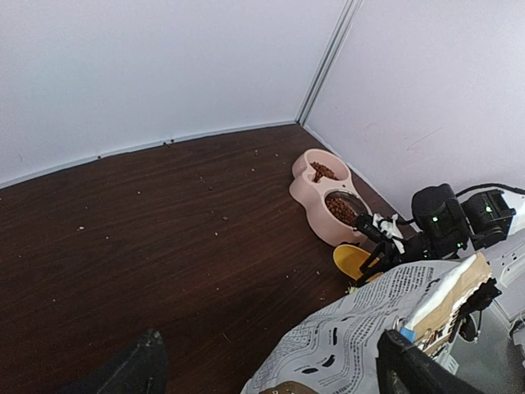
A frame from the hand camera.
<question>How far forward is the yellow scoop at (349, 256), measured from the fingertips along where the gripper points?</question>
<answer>36.3 centimeters</answer>
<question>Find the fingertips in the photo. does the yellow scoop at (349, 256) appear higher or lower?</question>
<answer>higher</answer>
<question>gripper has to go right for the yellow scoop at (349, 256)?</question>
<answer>yes</answer>
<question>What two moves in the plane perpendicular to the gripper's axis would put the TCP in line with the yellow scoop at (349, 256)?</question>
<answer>right by 14.8 centimeters, then down by 21.2 centimeters</answer>
